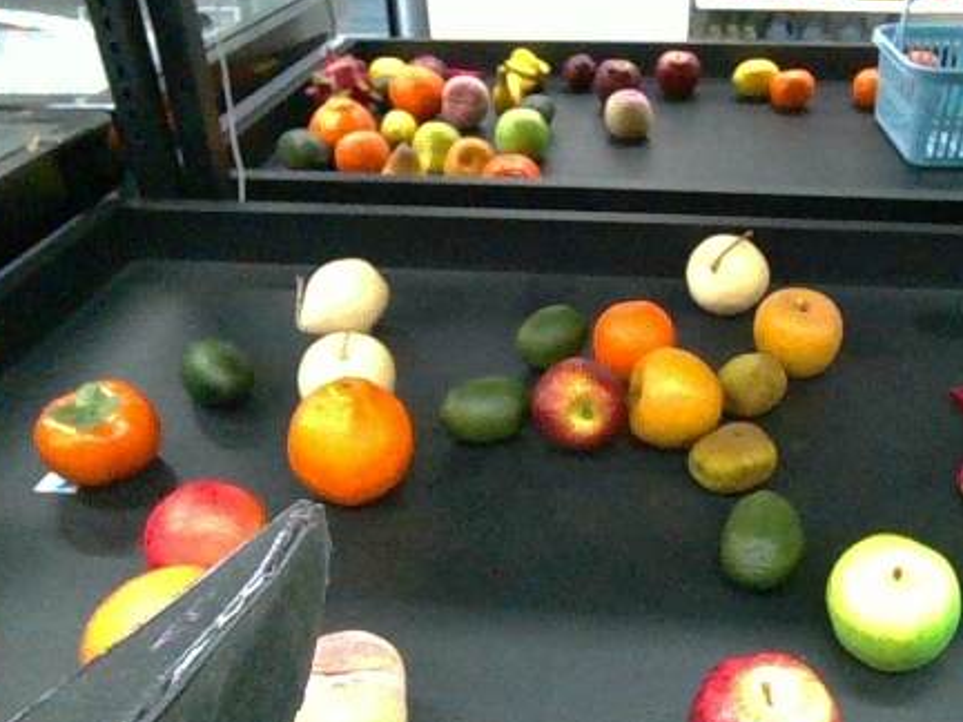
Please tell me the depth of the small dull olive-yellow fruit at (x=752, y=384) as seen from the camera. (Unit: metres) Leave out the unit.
0.793
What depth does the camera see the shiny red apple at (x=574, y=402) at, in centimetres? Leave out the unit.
73.1
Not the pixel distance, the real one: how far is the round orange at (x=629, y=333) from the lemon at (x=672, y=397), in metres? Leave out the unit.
0.109
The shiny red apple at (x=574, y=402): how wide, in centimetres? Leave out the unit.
7.6
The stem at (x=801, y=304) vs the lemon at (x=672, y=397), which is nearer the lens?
lemon
